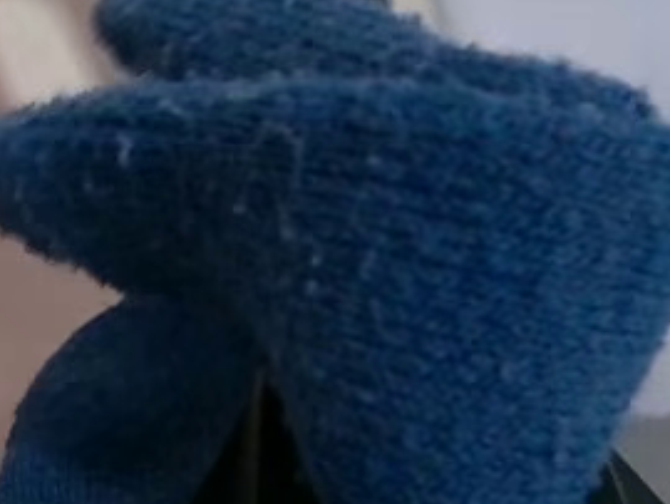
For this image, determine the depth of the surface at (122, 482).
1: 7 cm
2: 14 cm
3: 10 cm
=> 3
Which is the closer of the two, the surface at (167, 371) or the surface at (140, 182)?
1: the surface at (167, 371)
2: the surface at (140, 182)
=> 2
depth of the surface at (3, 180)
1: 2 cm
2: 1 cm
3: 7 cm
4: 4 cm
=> 3
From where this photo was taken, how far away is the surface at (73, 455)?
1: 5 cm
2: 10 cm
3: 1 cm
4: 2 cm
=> 2
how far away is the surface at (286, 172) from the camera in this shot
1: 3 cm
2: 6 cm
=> 2
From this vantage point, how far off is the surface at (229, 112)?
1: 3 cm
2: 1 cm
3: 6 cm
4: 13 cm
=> 3
